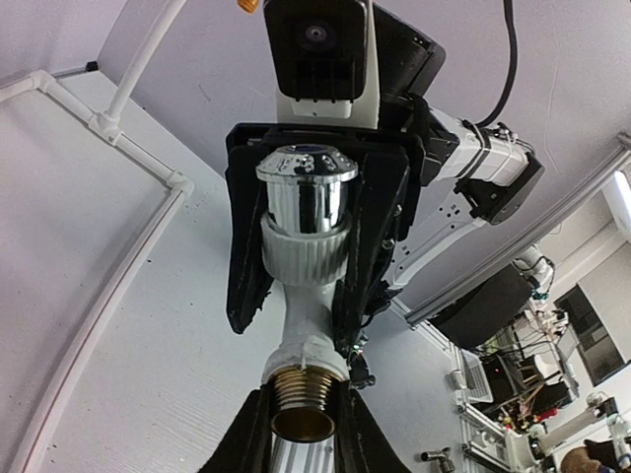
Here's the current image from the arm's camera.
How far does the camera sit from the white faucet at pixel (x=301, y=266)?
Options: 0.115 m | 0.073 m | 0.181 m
0.115 m
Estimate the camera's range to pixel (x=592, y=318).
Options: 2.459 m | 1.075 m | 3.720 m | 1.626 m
3.720 m
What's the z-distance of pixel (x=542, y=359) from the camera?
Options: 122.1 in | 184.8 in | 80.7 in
122.1 in
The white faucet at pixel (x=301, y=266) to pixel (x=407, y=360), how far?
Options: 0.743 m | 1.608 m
0.743 m
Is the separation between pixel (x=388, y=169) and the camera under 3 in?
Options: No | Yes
No
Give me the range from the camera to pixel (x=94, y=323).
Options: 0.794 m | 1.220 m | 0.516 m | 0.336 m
0.336 m
